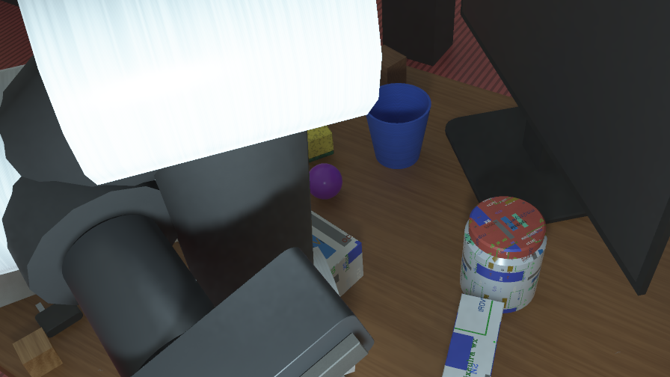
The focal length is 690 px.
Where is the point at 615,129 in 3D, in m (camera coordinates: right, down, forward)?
(0.273, -0.057, 0.672)

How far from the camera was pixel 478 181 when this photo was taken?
90.3 cm

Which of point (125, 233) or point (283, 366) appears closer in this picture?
point (283, 366)

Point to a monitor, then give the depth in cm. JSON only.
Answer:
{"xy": [578, 116], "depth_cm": 74.4}

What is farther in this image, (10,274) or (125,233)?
(10,274)

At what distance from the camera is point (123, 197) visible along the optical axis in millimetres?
325

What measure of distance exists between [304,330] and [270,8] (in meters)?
0.124

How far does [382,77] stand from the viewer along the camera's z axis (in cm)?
105.1

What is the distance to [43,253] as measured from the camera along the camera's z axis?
1.042ft

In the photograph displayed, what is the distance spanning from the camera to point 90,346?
0.773 m

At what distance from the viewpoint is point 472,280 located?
2.460 ft

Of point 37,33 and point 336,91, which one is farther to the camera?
point 336,91

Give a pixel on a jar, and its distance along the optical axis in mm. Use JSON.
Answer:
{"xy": [503, 251], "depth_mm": 694}

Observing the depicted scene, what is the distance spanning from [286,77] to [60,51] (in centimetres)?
7.5

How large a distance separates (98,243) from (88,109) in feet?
0.342

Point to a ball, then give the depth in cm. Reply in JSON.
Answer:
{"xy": [324, 181], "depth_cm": 87.9}

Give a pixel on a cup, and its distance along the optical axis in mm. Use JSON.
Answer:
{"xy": [401, 137], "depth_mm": 891}

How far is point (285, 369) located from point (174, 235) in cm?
13.0

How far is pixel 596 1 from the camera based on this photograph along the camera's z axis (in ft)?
2.174

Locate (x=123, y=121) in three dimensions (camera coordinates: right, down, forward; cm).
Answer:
(-7.3, -2.3, 23.6)

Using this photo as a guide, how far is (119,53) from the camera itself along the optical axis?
22.5 cm
